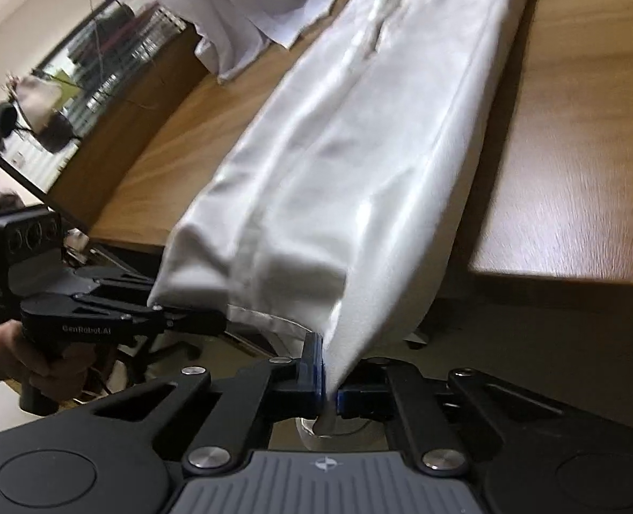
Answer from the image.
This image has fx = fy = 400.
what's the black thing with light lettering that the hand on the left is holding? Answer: It's another handheld gripper.
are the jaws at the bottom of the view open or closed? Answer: closed
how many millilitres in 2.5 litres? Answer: 2500 ml
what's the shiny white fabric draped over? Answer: a wooden table
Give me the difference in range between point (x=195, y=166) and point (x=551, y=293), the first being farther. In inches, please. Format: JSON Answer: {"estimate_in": 13.2}
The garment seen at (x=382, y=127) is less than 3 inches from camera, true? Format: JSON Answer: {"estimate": false}
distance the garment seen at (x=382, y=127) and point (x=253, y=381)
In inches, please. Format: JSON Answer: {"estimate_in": 5.8}
